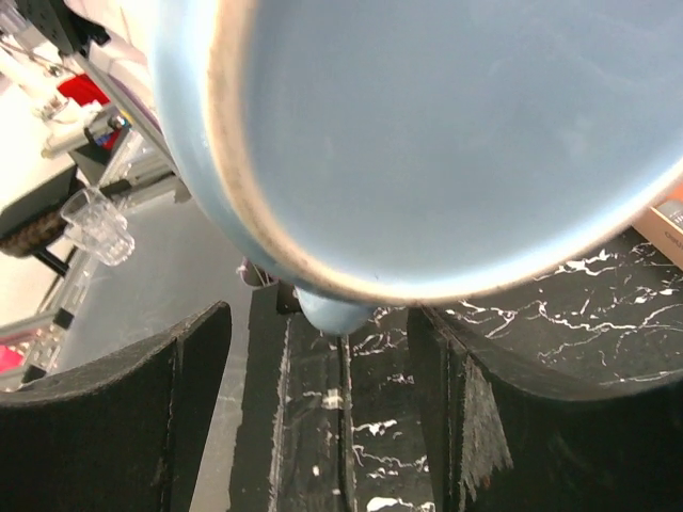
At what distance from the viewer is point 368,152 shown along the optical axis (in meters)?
0.065

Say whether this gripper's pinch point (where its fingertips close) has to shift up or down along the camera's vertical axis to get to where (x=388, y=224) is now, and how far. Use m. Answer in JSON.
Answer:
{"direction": "up", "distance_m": 0.023}

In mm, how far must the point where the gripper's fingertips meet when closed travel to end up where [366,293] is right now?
71

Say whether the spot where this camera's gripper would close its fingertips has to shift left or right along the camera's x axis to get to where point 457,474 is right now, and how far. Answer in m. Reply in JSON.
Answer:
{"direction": "right", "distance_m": 0.034}

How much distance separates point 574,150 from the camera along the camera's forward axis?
0.242 feet

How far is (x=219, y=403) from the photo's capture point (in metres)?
0.487

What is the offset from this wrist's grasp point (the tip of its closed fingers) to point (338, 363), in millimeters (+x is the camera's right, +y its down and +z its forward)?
(4, 95, 308)

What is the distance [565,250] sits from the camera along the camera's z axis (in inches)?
3.34

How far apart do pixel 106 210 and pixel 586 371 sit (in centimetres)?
82.6

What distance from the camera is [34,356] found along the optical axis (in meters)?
0.701

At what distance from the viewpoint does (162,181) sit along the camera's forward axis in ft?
3.042

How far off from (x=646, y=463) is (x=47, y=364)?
2.722 ft

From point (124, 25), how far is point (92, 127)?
3.569 ft

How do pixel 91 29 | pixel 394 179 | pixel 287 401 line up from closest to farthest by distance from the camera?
1. pixel 394 179
2. pixel 91 29
3. pixel 287 401

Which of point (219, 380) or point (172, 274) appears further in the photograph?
point (172, 274)

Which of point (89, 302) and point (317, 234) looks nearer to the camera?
point (317, 234)

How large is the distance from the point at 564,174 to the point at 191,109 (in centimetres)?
6.4

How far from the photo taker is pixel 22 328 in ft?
2.394

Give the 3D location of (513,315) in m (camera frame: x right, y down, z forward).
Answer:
(0.169, 0.054, 0.411)

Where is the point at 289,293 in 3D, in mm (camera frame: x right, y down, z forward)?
(-69, 44, 550)

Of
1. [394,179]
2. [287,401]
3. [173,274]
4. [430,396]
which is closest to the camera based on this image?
[394,179]

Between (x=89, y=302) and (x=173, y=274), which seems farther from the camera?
(x=89, y=302)

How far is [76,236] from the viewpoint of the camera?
0.779 m

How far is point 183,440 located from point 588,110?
0.359 ft

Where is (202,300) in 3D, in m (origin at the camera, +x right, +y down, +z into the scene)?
(-0.207, 0.059, 0.618)

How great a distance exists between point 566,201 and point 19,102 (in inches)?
103.41

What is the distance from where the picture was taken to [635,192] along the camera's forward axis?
80mm
